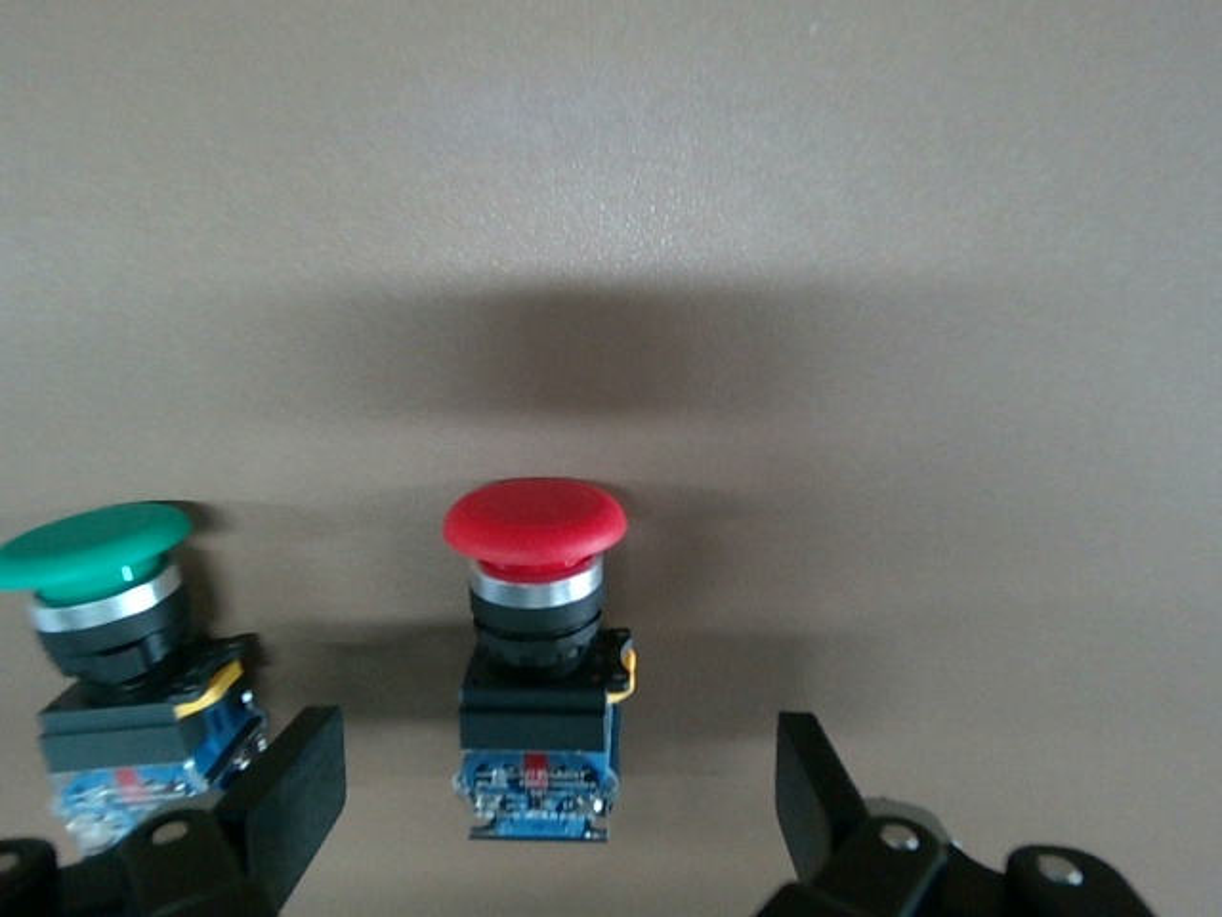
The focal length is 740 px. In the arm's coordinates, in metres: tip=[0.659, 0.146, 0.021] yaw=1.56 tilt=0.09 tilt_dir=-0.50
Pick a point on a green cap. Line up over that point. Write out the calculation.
Green cap: at (83, 558)
Where the gripper would land: (567, 730)
Offset right in the picture ≈ -0.100 m
Offset up in the picture ≈ 0.042 m
Picture right, in the arm's axes = (cos(yaw), sin(yaw)) = (cos(1.56), sin(1.56)) = (0.011, 1.000)
Picture up, in the arm's axes = (-sin(yaw), cos(yaw)) = (-1.000, 0.011)
Move = offset right × picture right + offset up × picture up = -0.100 × (0.011, 1.000) + 0.042 × (-1.000, 0.011) = (-0.043, -0.100) m
Goal = tip + move = (0.659, 0.146) + (-0.043, -0.100) = (0.616, 0.046) m
Distance to move = √((-0.043)² + (-0.100)²) = 0.109 m
Lined up already (within 0.02 m)? 0.109 ≥ 0.02, so no
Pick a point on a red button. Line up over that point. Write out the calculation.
Red button: at (531, 530)
Where the gripper would land: (567, 730)
Offset right in the picture ≈ -0.006 m
Offset up in the picture ≈ 0.047 m
Picture right, in the arm's axes = (cos(yaw), sin(yaw)) = (cos(1.56), sin(1.56)) = (0.011, 1.000)
Picture up, in the arm's axes = (-sin(yaw), cos(yaw)) = (-1.000, 0.011)
Move = offset right × picture right + offset up × picture up = -0.006 × (0.011, 1.000) + 0.047 × (-1.000, 0.011) = (-0.047, -0.005) m
Goal = tip + move = (0.659, 0.146) + (-0.047, -0.005) = (0.612, 0.141) m
Distance to move = √((-0.047)² + (-0.005)²) = 0.047 m
Lined up already (within 0.02 m)? 0.047 ≥ 0.02, so no
